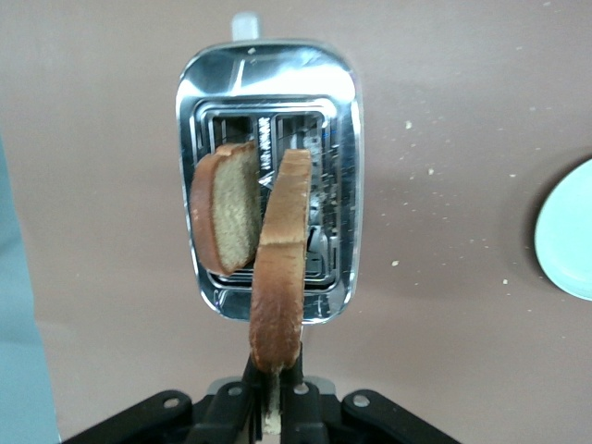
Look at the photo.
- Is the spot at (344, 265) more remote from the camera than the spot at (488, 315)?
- No.
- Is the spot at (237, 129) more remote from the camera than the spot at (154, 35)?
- No.
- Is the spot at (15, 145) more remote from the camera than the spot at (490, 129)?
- Yes.
